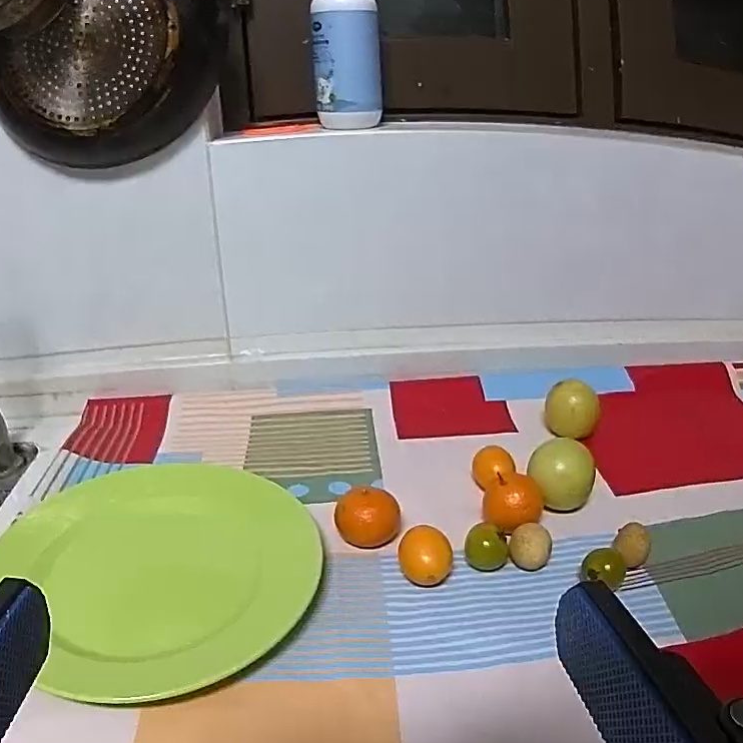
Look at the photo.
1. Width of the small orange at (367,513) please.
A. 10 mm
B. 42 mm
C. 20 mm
B.
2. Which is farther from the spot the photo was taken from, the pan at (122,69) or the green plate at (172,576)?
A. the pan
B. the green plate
A.
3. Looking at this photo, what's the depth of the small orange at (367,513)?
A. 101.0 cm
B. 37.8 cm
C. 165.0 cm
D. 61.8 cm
B.
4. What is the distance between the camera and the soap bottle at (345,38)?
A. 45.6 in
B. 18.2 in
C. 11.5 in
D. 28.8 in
B.
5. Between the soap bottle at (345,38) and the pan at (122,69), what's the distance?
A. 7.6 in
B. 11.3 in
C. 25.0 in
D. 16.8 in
A.
